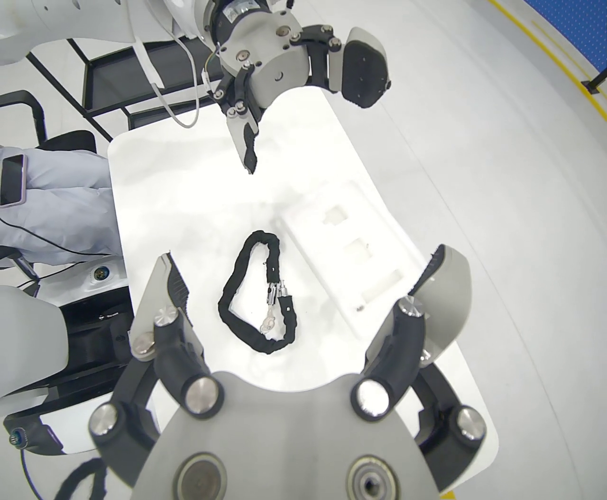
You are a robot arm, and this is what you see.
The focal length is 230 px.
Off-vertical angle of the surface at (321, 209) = 85°
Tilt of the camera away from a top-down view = 14°
